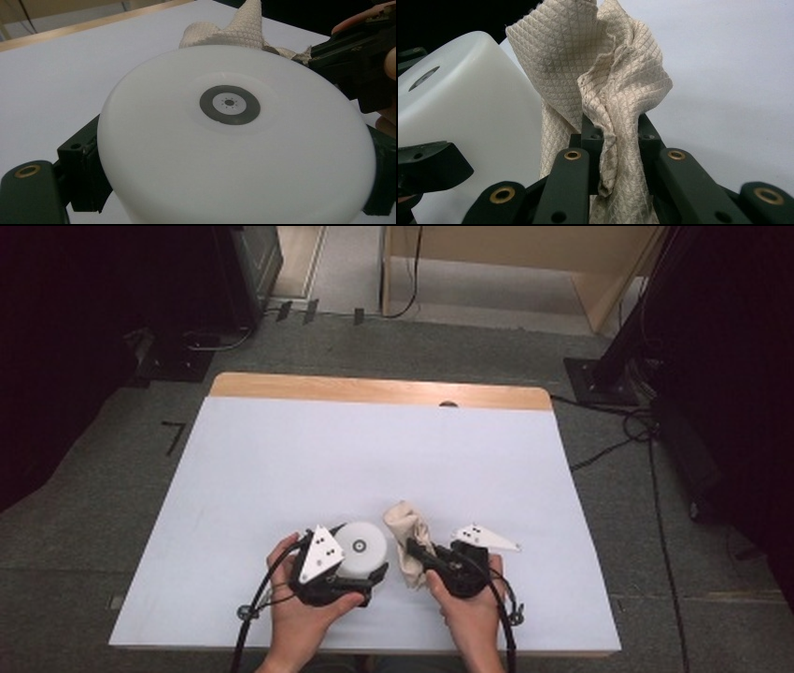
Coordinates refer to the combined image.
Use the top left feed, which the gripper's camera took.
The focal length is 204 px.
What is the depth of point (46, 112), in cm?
22.6
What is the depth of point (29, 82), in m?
0.26
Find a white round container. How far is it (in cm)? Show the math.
Pixel: (233, 140)
Edge pixels: (97, 134), (369, 134)
Span in the image = 369 - 97 = 272 px
Physical span ≈ 8.4 cm
Distance = focal length × physical span / span in the image = 204 × 8.4 / 272 = 6.3 cm
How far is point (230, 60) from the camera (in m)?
0.09
